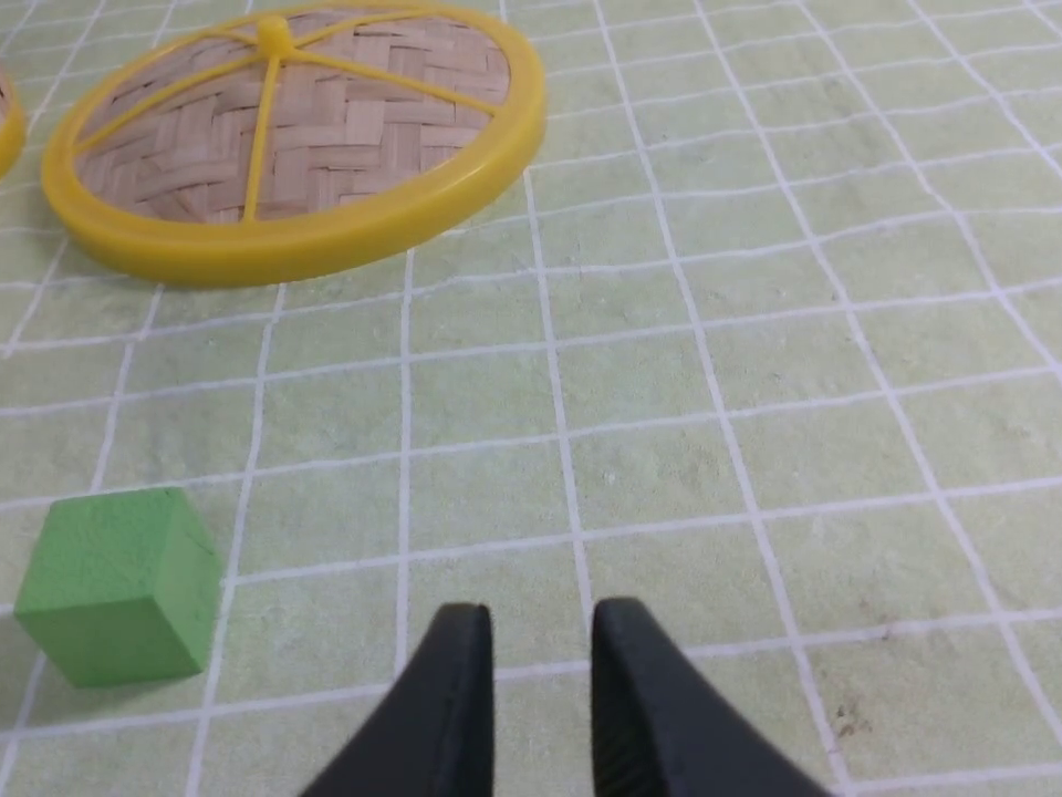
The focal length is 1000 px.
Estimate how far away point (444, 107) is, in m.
0.42
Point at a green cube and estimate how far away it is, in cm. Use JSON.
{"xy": [122, 583], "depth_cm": 23.8}
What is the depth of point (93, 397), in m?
0.34
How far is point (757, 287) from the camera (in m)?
0.34
